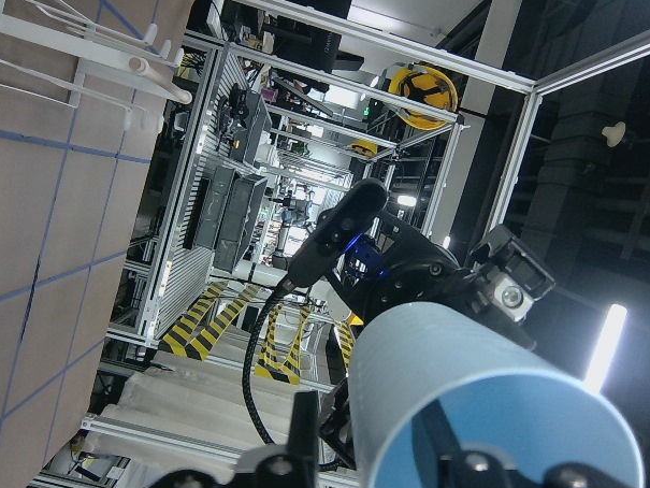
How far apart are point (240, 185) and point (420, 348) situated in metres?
2.062

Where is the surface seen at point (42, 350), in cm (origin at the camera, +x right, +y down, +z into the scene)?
(-53.3, 20.2, 94.3)

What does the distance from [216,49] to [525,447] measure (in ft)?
6.108

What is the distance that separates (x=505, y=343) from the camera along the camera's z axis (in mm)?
152

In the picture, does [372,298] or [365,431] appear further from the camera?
[372,298]

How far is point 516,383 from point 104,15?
0.870 metres

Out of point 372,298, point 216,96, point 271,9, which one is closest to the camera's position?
point 372,298

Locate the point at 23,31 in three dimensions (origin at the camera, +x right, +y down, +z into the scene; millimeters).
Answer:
(-332, -233, 546)

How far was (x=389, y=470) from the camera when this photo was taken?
16.3 centimetres

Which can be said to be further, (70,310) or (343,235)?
(70,310)

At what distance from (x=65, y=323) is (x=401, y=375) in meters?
1.044

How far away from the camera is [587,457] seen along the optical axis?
0.157 metres

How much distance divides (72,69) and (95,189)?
279 mm

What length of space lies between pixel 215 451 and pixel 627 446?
1542 millimetres

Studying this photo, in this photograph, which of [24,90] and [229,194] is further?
[229,194]

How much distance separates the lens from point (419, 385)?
0.129 meters

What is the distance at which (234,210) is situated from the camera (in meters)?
2.157

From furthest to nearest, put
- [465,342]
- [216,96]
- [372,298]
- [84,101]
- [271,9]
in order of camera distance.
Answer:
1. [216,96]
2. [271,9]
3. [84,101]
4. [372,298]
5. [465,342]

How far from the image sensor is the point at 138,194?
1.257m

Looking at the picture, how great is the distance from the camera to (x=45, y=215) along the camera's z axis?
80.3 centimetres

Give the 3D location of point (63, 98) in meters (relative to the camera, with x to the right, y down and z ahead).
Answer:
(-0.395, -0.221, 0.754)

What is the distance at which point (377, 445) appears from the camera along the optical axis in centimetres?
12.5

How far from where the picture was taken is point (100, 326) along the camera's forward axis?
1262 millimetres
